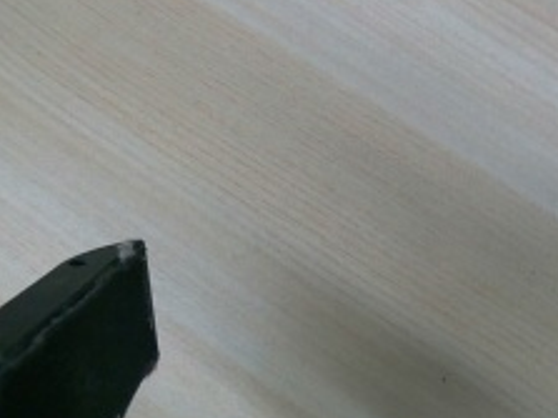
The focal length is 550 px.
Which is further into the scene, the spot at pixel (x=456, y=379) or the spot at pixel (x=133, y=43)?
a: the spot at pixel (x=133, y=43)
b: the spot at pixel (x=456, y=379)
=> a
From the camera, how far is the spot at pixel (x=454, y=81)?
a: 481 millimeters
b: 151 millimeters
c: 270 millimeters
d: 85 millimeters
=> b
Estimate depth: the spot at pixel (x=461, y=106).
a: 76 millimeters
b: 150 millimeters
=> b
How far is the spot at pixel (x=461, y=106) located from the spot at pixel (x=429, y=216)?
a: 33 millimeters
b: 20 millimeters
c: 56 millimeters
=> a
